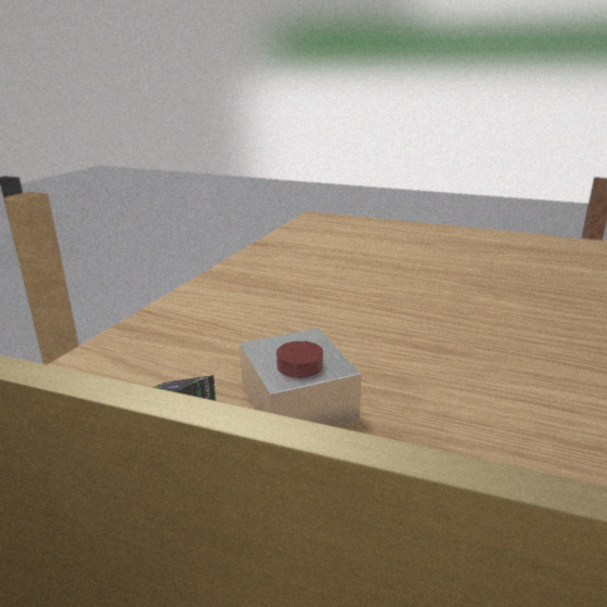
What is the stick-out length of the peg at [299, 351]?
0.9 cm
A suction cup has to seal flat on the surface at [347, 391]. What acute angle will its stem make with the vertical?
90°
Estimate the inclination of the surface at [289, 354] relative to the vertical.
90°
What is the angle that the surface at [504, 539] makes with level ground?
90°
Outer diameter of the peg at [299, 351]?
2.6 cm
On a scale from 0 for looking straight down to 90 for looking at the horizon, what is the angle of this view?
66°
